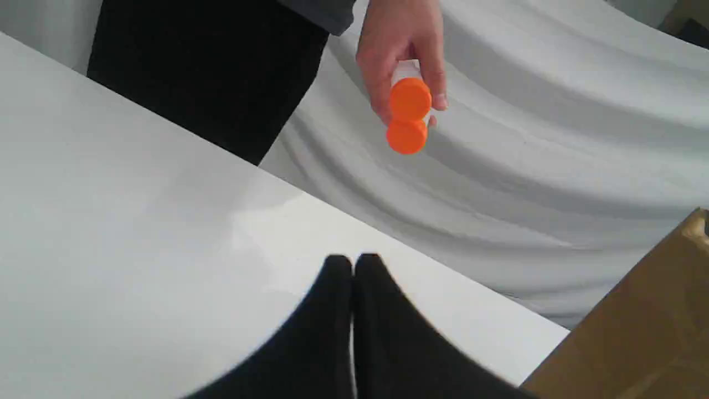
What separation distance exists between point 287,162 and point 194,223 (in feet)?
2.858

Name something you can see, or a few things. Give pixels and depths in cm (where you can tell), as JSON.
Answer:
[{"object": "bag", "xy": [637, 333]}, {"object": "table", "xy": [139, 221], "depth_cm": 47.5}]

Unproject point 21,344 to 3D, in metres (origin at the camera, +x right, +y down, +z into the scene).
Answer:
(-0.206, 0.110, 0.315)

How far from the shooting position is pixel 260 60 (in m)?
0.745

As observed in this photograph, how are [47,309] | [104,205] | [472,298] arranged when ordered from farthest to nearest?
[472,298] → [104,205] → [47,309]

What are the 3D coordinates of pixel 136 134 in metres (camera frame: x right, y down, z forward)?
(-0.258, -0.043, 0.611)

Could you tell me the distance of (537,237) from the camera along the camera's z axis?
1.373 metres

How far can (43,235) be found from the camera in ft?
1.308

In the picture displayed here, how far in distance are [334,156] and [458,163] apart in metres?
0.332

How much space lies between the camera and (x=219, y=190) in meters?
0.603

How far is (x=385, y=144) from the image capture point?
132.5 cm

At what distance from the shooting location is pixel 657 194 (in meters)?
1.255

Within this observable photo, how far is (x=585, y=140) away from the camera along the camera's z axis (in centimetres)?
123.3

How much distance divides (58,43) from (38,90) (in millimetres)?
862

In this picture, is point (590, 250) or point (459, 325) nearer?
point (459, 325)

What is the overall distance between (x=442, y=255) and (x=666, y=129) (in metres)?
0.646

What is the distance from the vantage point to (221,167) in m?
0.655

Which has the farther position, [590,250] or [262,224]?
[590,250]
